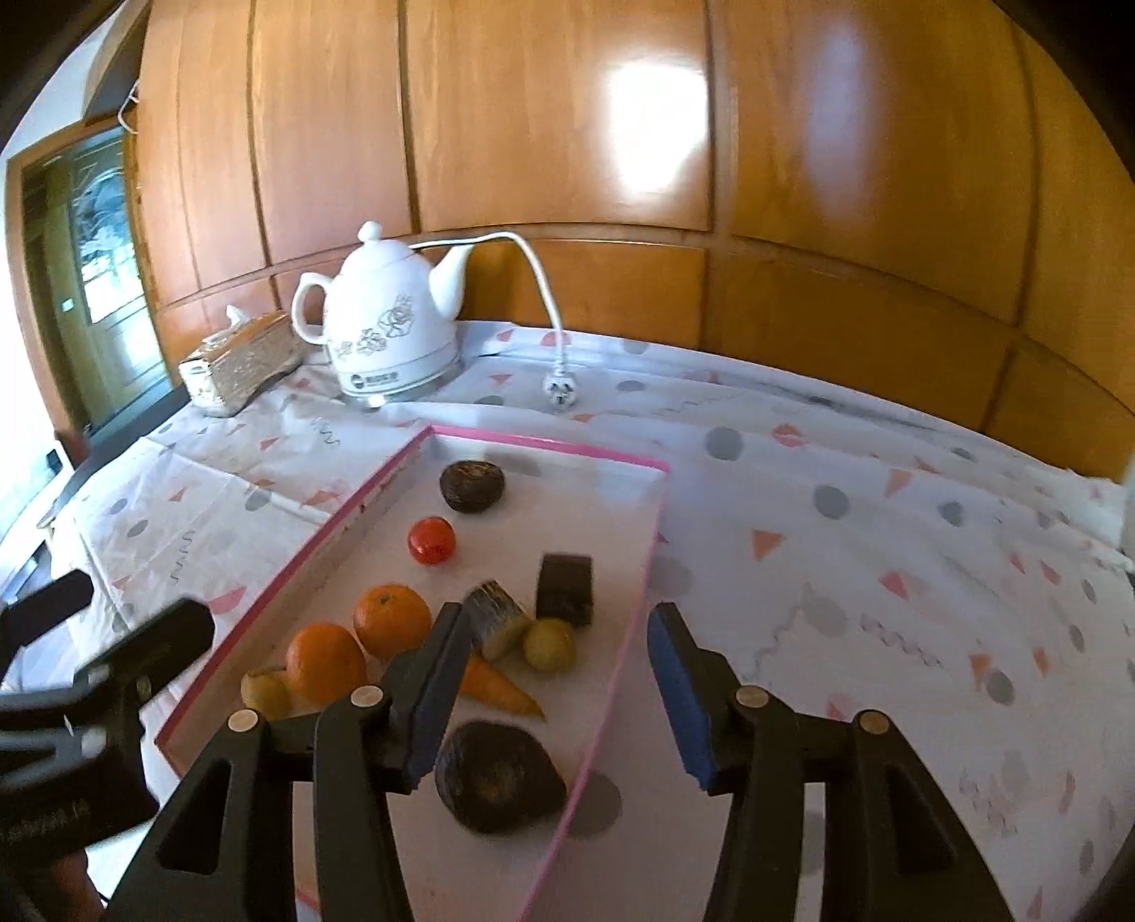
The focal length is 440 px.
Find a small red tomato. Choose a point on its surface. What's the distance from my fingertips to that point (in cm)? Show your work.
Where the fingertips would meet: pixel (561, 615), depth: about 12.9 cm
Small red tomato: pixel (431, 542), depth: about 24.0 cm
Forward = object depth - fingertip depth = 24.0 - 12.9 = 11.1 cm
Right of the fingertips: about -7.3 cm
Down from the fingertips: about -1.0 cm
Straight-line distance = sqrt(forward^2 + right^2 + down^2) = sqrt(11.1^2 + (-7.3)^2 + (-1.0)^2) = 13.3 cm
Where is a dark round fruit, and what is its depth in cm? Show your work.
Pixel: (470, 484)
Edge pixels: (440, 486), (504, 486)
Span in pixels = 504 - 440 = 64 px
Actual span: about 4.2 cm
Depth = focal length * actual span / span in pixels = 440 * 4.2 / 64 = 28.9 cm
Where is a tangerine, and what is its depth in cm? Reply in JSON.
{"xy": [325, 657], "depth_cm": 16.5}
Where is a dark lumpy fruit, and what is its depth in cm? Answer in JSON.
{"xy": [498, 782], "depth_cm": 13.3}
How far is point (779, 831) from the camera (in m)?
0.04
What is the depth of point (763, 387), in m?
0.42
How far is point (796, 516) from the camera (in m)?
0.28
